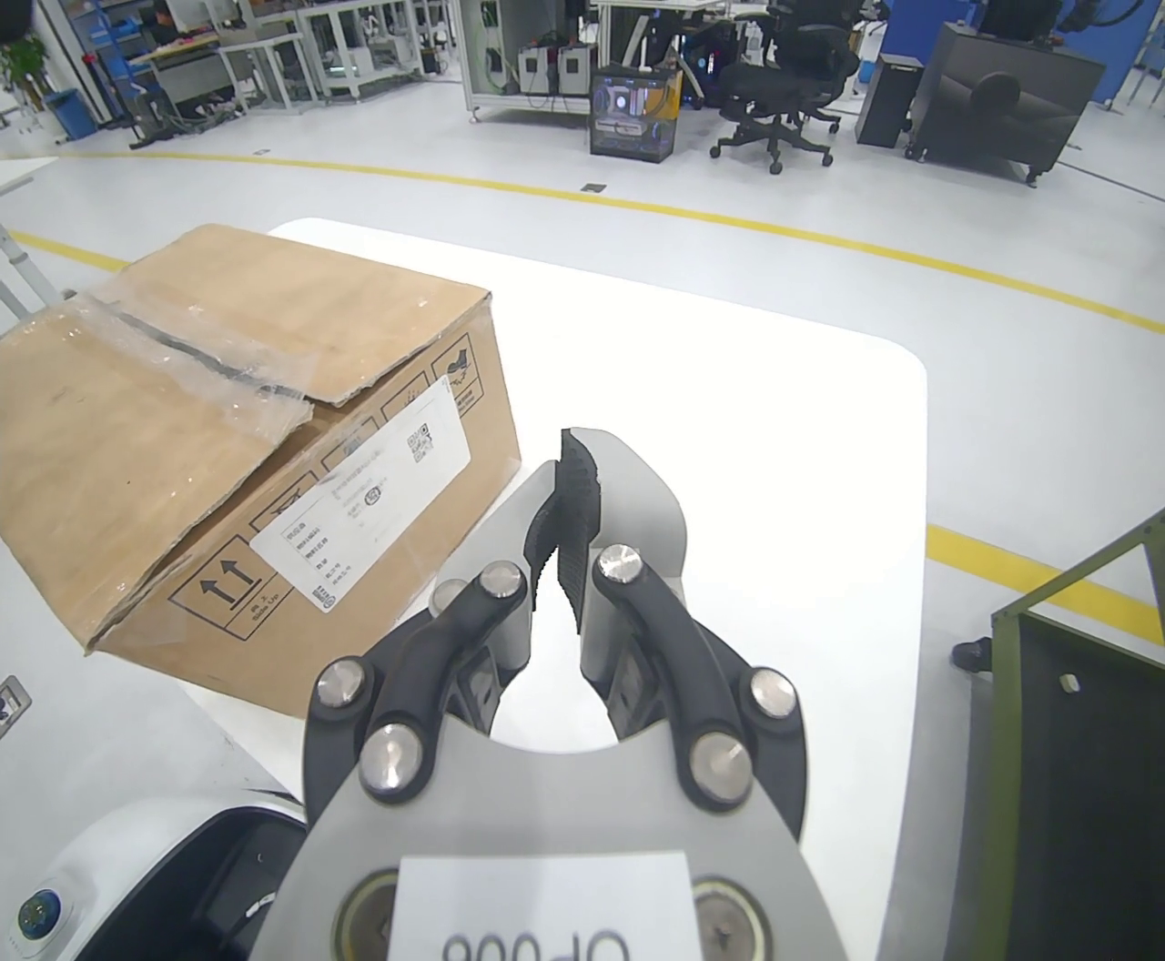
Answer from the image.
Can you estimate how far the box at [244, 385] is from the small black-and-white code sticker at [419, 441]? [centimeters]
8.7 centimeters
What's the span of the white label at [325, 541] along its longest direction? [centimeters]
12.6 centimeters
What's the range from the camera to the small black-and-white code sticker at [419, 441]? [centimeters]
25.3 centimeters
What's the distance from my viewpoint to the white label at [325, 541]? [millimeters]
219 millimeters
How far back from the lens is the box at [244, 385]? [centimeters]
20.9 centimeters
